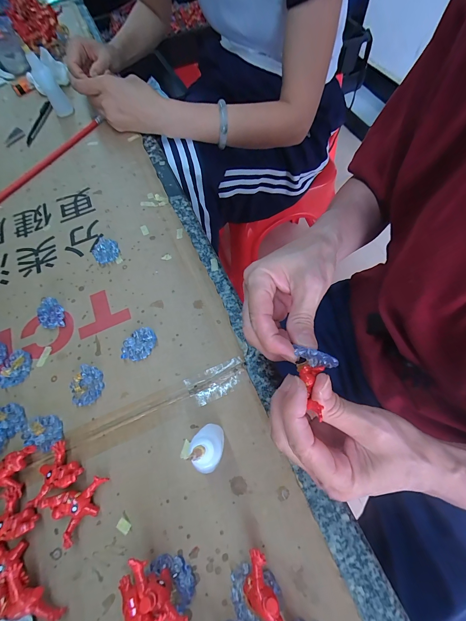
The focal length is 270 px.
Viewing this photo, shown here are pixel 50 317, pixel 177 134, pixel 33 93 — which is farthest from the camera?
pixel 33 93

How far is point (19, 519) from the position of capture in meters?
0.219

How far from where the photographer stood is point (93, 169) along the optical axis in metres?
0.403

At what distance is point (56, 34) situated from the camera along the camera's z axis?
0.537 m

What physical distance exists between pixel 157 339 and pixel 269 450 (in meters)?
0.152

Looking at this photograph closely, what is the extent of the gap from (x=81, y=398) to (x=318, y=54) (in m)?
0.564

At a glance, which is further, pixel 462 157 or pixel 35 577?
pixel 35 577

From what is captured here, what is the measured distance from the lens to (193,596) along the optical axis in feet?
0.652

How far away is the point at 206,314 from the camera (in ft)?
0.965

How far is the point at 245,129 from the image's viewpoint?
44.3 cm

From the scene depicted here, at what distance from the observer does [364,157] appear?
1.080ft

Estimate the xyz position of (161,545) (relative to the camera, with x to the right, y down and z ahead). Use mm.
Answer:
(-56, 185, 214)

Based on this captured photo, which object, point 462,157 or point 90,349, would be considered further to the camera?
point 90,349

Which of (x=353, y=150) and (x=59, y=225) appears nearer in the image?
(x=59, y=225)

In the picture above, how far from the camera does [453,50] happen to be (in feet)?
0.594

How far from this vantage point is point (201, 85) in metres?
0.561

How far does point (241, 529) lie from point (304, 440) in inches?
4.50

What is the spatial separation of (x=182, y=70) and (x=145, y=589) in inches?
51.36

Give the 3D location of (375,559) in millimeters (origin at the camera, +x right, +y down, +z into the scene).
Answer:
(108, 189, 206)

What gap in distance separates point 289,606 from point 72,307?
12.98 inches

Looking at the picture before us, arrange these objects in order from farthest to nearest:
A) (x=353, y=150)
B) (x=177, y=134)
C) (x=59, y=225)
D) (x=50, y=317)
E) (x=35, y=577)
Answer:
(x=353, y=150) → (x=177, y=134) → (x=59, y=225) → (x=50, y=317) → (x=35, y=577)

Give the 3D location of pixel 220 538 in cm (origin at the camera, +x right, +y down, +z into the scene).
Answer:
(-1.0, 17.9, 21.4)

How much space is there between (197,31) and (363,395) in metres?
1.219
